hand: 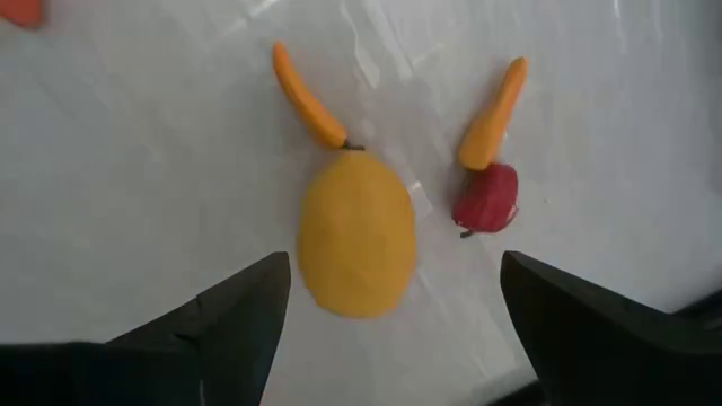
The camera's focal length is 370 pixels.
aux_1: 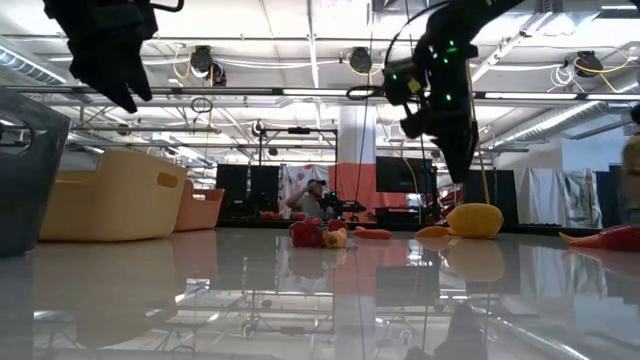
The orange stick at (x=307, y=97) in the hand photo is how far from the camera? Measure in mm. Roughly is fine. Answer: 162 mm
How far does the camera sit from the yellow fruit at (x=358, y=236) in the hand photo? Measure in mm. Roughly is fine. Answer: 146 mm
